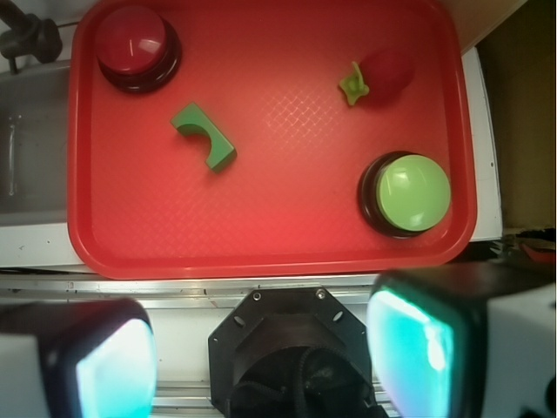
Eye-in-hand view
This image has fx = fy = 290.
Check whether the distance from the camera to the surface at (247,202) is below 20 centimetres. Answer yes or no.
No.
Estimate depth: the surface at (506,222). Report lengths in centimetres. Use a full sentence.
The depth of the surface at (506,222) is 30.7 centimetres.
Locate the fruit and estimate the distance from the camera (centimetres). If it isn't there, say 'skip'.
(383,73), 27.3 centimetres
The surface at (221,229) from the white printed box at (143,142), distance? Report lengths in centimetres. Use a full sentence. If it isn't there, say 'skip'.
skip
